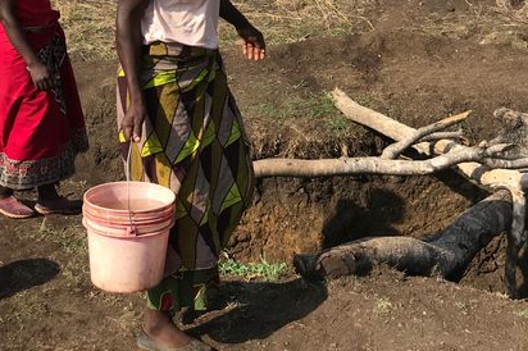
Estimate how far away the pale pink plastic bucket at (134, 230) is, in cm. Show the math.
Edge pixels: (127, 180), (127, 293)
Real size ≈ 33.8 cm
Apparent size = 293 - 180 = 113 px
Focal length ≈ 760 px
Distance from the camera = focal length × real size / apparent size = 760 × 33.8 / 113 = 227.3 cm
